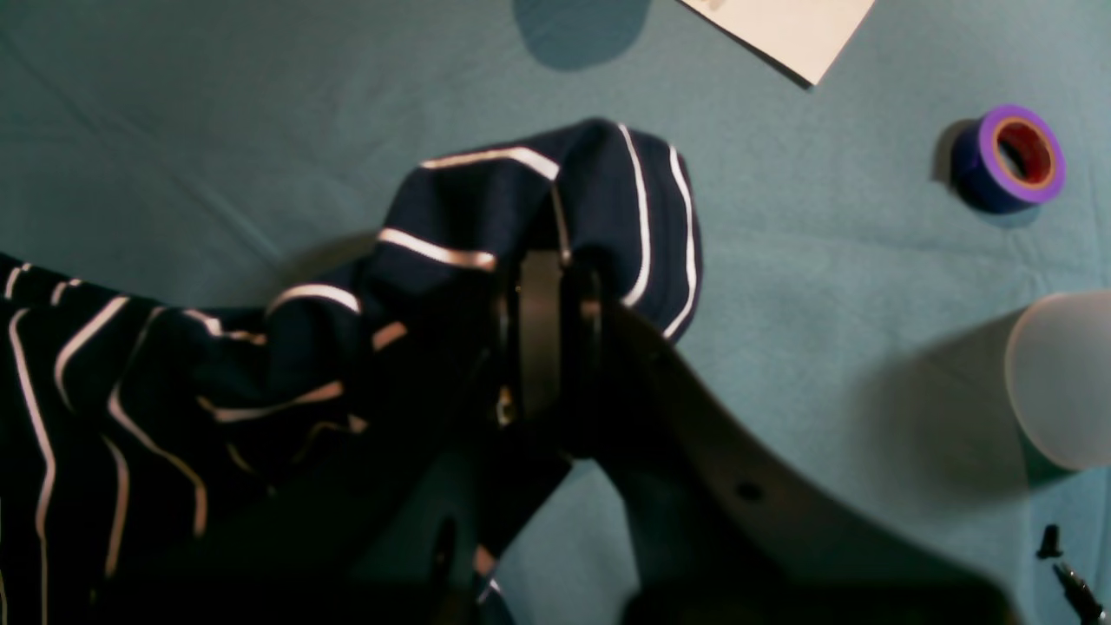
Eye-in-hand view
If you pull the purple tape roll toward the centre of the photo, on which side of it are you, right or left?

left

Which half of the photo should I crop off to remove the purple tape roll, right or left?

right

To move the striped fabric at (133, 463) closer to the middle of the picture, which way would it have to go, right or left?

right

